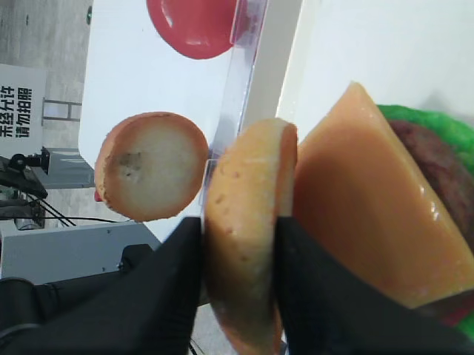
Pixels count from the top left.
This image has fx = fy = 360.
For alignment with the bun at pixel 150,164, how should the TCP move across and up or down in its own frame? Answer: Left 7.0 cm / down 3.8 cm
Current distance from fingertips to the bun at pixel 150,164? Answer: Around 18.6 cm
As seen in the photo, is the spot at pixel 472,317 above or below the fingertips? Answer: Below
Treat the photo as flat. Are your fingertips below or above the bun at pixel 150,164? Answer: Below
